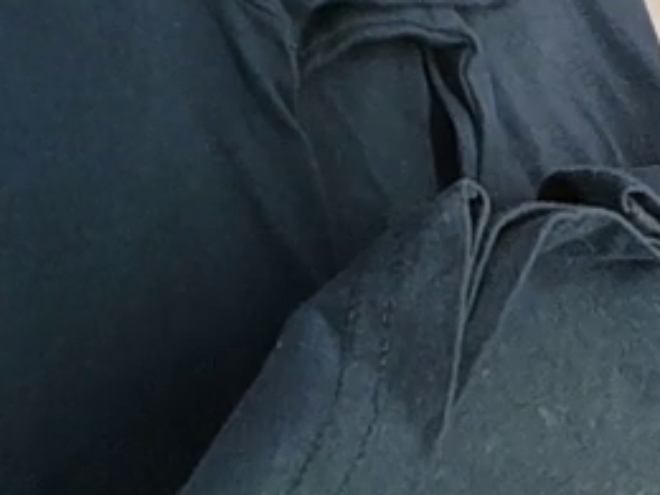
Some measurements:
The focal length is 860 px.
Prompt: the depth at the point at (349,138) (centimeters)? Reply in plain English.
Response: The distance from the camera to the point at (349,138) is 20.3cm.

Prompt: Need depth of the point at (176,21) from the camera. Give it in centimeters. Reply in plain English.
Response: The z-distance from the camera to the point at (176,21) is 18.1cm.

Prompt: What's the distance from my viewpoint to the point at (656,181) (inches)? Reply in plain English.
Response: The point at (656,181) sits 8.1in from the camera.

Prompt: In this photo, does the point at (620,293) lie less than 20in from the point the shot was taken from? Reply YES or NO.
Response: YES

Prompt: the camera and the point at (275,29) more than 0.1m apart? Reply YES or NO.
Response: YES

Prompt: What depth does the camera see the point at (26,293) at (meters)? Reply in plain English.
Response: From the lens, the point at (26,293) is about 0.162m away.

